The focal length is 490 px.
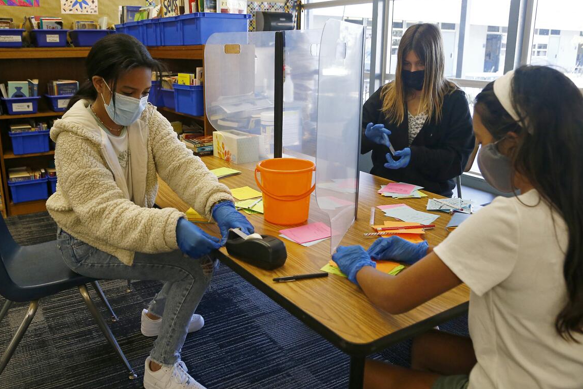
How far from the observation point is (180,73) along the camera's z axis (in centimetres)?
325

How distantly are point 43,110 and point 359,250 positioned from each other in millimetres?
3682

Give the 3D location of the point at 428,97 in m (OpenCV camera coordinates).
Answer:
(0.63, -0.44, 2.27)

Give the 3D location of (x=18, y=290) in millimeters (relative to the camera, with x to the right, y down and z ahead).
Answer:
(-873, 306, 1575)

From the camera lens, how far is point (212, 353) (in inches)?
79.2

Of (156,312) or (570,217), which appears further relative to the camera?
(156,312)

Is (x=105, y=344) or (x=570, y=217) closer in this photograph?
(x=570, y=217)

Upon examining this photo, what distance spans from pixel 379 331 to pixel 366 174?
1.31 metres

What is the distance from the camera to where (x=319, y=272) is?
48.9 inches

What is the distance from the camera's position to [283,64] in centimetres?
211

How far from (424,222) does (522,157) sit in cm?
65

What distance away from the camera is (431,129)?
228 centimetres

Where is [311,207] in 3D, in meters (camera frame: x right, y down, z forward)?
(0.07, 0.04, 1.75)

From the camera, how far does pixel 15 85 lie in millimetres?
3627

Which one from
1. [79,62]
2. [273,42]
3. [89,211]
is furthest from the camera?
[79,62]

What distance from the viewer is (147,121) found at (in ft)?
5.62

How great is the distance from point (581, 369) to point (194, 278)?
113 cm

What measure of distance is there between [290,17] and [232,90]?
99.5 inches

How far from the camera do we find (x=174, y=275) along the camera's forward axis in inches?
64.7

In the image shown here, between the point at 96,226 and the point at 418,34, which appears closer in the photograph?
the point at 96,226

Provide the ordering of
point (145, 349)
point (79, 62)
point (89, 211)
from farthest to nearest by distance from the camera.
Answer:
point (79, 62) → point (145, 349) → point (89, 211)

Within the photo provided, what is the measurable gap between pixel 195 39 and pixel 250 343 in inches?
77.7

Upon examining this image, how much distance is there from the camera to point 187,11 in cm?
318
